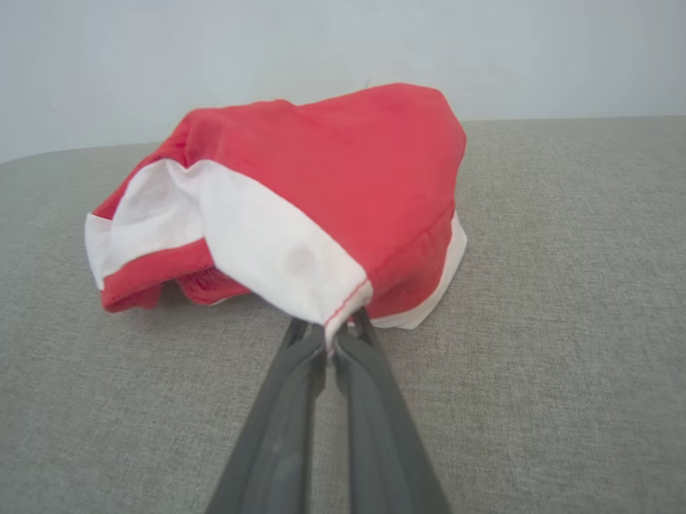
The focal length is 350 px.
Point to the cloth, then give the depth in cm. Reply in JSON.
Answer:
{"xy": [329, 164], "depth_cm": 14.2}

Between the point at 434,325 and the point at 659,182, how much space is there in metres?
0.184

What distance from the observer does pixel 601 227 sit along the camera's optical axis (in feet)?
0.613

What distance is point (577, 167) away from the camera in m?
0.238

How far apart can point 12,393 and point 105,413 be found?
0.062 meters

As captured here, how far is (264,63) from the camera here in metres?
0.502

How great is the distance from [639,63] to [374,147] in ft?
1.453

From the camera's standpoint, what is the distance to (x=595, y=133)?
0.918 ft

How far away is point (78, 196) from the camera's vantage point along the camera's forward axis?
313mm

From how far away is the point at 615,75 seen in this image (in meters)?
0.410

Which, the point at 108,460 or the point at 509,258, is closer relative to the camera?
the point at 108,460

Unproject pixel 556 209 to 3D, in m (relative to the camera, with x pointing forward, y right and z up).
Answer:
(0.203, 0.124, 0.028)

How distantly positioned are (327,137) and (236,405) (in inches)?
4.80

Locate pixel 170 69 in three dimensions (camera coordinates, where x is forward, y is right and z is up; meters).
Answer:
(0.537, -0.257, 0.280)

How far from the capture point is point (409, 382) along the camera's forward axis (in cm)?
13.8

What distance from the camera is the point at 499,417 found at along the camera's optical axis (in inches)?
4.86

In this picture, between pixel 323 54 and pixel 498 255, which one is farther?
pixel 323 54

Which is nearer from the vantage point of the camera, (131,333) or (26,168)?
(131,333)
